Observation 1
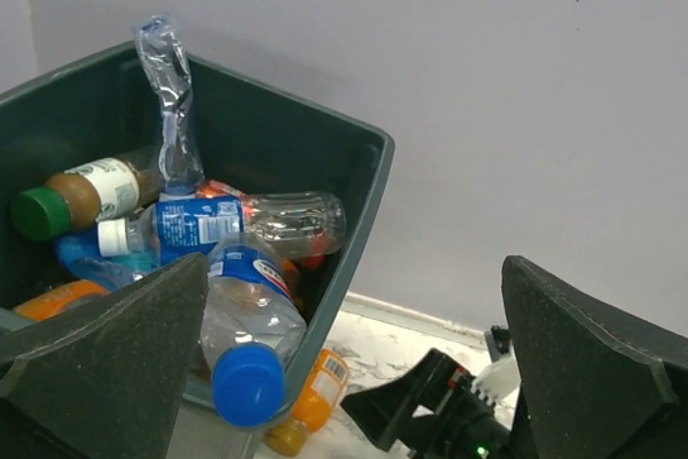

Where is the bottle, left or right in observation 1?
Left.
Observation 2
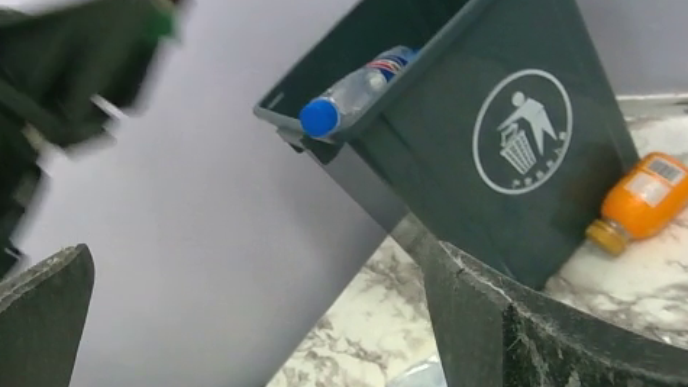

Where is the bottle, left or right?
Right.
